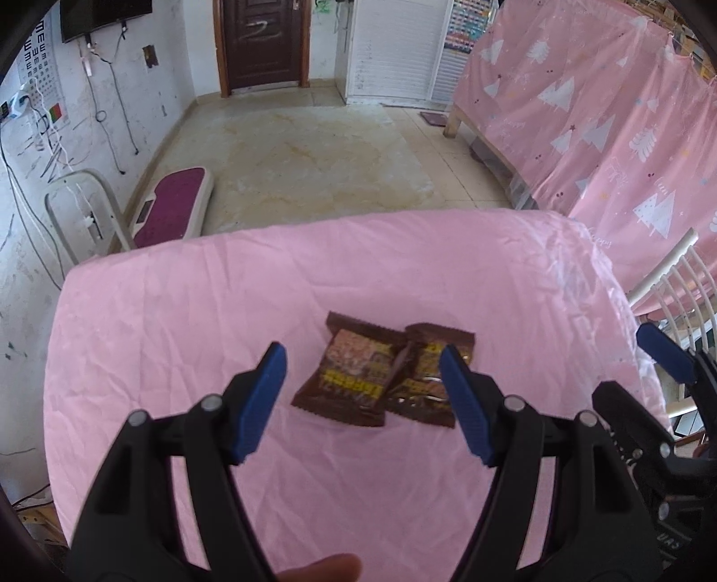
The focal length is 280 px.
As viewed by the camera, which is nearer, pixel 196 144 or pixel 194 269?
pixel 194 269

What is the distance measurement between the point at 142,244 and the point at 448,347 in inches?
50.06

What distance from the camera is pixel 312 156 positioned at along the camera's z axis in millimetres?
1492

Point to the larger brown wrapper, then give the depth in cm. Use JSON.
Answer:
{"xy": [347, 374], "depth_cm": 13.3}

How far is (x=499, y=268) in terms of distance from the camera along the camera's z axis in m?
0.193

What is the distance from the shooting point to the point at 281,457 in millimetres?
118

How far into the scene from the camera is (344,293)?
0.569ft

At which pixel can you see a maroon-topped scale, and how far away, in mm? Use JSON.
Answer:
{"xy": [173, 206], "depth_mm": 1021}

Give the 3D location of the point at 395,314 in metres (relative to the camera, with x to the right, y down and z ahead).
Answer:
(0.020, 0.020, 0.169)

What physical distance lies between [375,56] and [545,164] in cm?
156.3

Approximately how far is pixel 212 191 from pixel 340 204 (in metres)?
0.709

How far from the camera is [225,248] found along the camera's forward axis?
0.180 m

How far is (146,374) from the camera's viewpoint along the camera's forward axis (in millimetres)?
126

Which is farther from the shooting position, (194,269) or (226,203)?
(226,203)

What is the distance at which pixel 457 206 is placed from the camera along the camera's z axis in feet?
4.556

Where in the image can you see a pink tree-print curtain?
[605,134]

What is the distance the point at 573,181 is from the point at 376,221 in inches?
49.40

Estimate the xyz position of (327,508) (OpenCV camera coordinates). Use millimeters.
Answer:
(-18, 115, 105)

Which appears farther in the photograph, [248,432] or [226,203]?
[226,203]

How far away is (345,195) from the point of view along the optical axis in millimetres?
1325

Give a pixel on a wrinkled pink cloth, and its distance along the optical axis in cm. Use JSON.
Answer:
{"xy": [179, 323], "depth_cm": 14.8}
